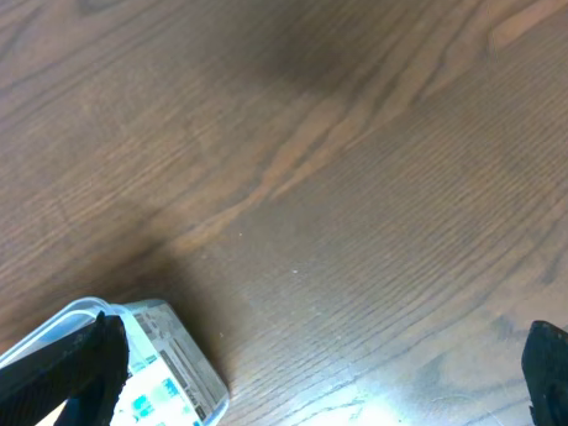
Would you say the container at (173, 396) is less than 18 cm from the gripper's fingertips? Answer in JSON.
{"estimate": false}
